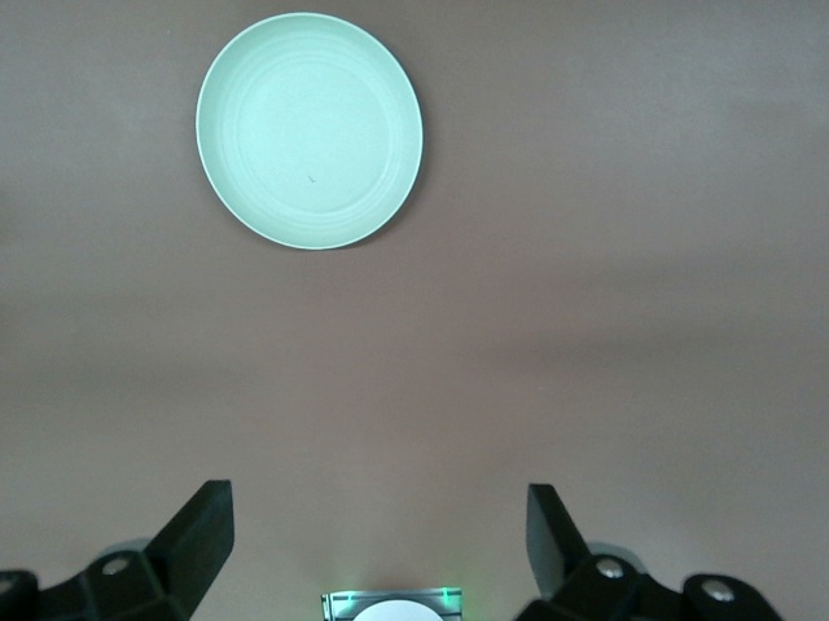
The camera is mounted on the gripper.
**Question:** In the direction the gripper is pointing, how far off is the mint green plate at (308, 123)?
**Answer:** 0.382 meters more.

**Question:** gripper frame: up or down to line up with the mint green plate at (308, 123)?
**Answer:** It's up in the gripper's frame.

